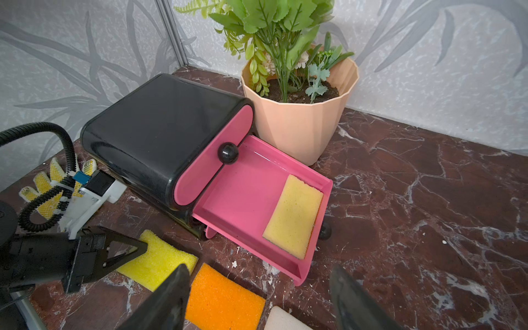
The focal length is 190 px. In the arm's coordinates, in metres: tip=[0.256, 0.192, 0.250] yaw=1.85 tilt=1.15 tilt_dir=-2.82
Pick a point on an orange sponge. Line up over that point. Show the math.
Orange sponge: pixel (224, 306)
Where the gripper would land: (272, 308)
Offset right in the image: about -0.070 m
Offset up in the image: about 0.003 m
Image right, in the arm's axes = (cos(yaw), sin(yaw)) = (cos(1.85), sin(1.85)) = (-0.276, 0.961)
Image up, in the arm's axes = (-sin(yaw), cos(yaw)) = (-0.961, -0.276)
Move = offset right * image right + offset up * image up = -0.070 * (-0.276, 0.961) + 0.003 * (-0.961, -0.276) = (0.016, -0.068) m
Goal = tip + move = (0.256, 0.192) + (0.016, -0.068) = (0.272, 0.124) m
Length of the move = sqrt(0.016^2 + (-0.068)^2) = 0.070 m
Lined up to begin with (within 0.02 m)? 0.070 >= 0.02, so no
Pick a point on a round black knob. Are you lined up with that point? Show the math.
Round black knob: pixel (228, 150)
Where the gripper would land: (272, 308)
Offset right in the image: about -0.049 m
Offset up in the image: about 0.158 m
Image right, in the arm's axes = (cos(yaw), sin(yaw)) = (cos(1.85), sin(1.85)) = (-0.276, 0.961)
Image up, in the arm's axes = (-sin(yaw), cos(yaw)) = (-0.961, -0.276)
Move = offset right * image right + offset up * image up = -0.049 * (-0.276, 0.961) + 0.158 * (-0.961, -0.276) = (-0.138, -0.091) m
Goal = tip + move = (0.256, 0.192) + (-0.138, -0.091) = (0.118, 0.101) m
Length of the move = sqrt((-0.138)^2 + (-0.091)^2) = 0.165 m
Lined up (within 0.02 m)? 0.165 >= 0.02, so no
